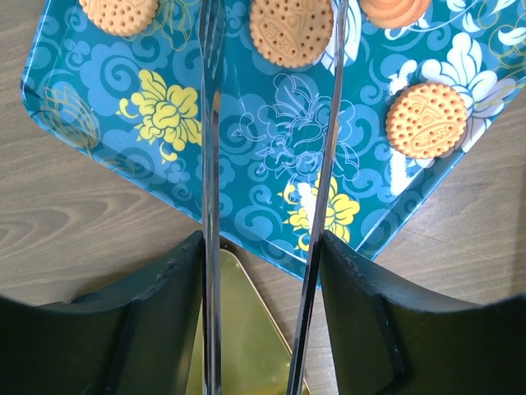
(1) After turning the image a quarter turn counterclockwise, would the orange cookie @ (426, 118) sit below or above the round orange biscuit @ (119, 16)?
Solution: above
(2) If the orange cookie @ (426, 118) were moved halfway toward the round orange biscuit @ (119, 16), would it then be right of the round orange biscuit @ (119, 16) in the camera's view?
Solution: yes
